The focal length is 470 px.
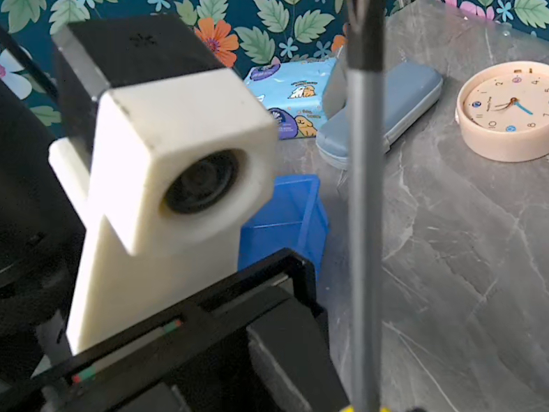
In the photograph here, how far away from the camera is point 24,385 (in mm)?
143

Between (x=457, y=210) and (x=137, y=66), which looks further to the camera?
(x=457, y=210)

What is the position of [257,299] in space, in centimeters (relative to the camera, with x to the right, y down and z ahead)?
(-0.3, 2.7, 15.3)

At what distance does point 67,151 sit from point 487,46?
0.623m

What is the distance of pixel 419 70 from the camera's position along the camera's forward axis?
56.2cm

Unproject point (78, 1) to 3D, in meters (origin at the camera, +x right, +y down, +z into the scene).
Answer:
(-0.252, -0.257, 0.658)

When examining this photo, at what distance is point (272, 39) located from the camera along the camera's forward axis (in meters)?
0.782

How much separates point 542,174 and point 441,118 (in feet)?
0.487

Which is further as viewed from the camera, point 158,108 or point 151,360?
point 151,360

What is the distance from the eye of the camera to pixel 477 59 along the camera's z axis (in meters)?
0.589

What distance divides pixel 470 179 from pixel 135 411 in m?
0.431

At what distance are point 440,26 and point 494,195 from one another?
34.2 cm

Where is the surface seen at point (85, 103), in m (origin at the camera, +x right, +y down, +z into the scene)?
(-0.038, -0.020, 0.104)

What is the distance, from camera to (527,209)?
42.3 centimetres

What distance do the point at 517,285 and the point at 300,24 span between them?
56.4cm

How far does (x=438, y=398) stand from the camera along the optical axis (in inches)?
13.93

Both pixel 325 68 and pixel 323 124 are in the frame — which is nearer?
pixel 323 124

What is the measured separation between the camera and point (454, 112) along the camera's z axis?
1.812 feet

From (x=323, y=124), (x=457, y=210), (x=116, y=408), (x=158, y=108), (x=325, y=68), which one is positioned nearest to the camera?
(x=158, y=108)

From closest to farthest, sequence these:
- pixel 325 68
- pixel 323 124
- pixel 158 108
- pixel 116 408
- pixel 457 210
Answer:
pixel 158 108 < pixel 116 408 < pixel 457 210 < pixel 323 124 < pixel 325 68

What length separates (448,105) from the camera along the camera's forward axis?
563 mm

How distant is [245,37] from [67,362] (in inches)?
27.14

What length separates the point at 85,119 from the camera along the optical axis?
10.7 cm
